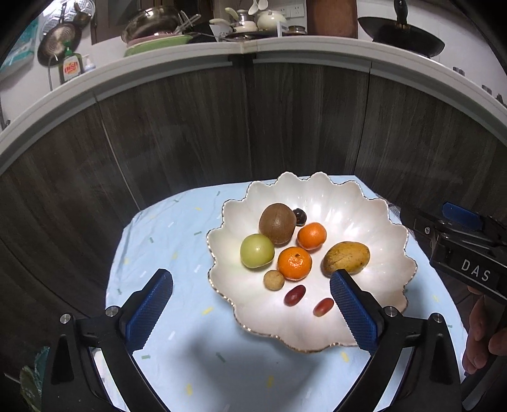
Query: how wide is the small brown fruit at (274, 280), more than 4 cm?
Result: no
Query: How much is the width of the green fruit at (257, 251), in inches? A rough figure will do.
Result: 2 in
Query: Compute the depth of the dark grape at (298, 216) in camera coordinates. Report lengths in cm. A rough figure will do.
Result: 31 cm
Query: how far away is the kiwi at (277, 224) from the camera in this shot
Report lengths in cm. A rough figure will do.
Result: 28 cm
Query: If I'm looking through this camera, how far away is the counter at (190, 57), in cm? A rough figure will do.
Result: 34 cm
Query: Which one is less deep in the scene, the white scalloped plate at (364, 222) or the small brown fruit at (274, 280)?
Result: the small brown fruit
